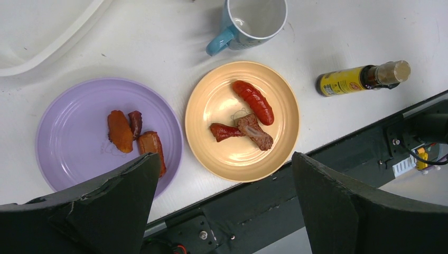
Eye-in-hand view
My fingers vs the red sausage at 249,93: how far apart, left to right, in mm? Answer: Right 37 mm
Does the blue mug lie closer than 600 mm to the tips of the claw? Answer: Yes
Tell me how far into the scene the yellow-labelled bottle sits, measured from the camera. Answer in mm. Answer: 328 mm
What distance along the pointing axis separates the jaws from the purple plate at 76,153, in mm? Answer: 105 mm
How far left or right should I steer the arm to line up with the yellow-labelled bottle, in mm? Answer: Right 206 mm
